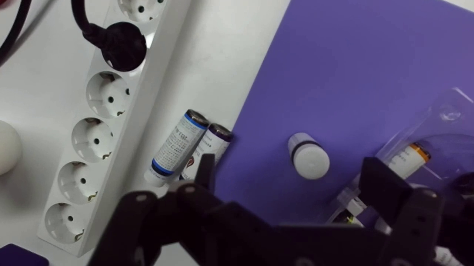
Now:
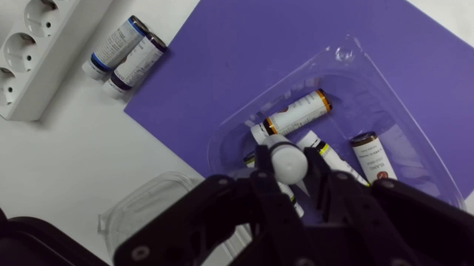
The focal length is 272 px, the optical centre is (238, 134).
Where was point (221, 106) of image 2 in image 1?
[307, 183]
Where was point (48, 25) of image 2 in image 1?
[96, 141]
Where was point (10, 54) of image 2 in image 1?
[65, 185]
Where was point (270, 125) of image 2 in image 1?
hidden
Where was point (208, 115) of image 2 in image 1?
[294, 195]
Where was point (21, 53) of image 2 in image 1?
[73, 178]
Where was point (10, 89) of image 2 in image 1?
[70, 218]
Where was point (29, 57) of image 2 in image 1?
[83, 180]
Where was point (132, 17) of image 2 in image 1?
[189, 111]
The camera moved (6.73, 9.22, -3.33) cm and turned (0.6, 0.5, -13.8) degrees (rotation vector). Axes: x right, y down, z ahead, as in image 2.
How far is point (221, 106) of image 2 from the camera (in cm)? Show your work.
In image 1: (307, 183)
Lens distortion: small
With the camera's turn undone = (307, 183) rotated by (-0.6, -0.5, 13.8) degrees = (291, 201)
Disparity in y = 201 - 106 = 95 px
Pixels from centre = 201 - 134 = 67 px
Depth = (focal length * move down - pixels from centre * move ahead) / disparity = (272 * 9.22 - 67 * (-3.33)) / 95 = (2507.84 - (-223.11)) / 95 = 2730.95 / 95 = 28.7 cm
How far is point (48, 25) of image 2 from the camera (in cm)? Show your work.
In image 1: (96, 141)
Lens distortion: small
With the camera's turn undone = (96, 141) rotated by (-0.6, -0.5, 13.8) degrees = (95, 109)
Disparity in y = 109 - 25 = 84 px
Pixels from centre = 109 - 134 = -25 px
Depth = (focal length * move down - pixels from centre * move ahead) / disparity = (272 * 9.22 - (-25) * (-3.33)) / 84 = (2507.84 - 83.25) / 84 = 2424.59 / 84 = 28.9 cm
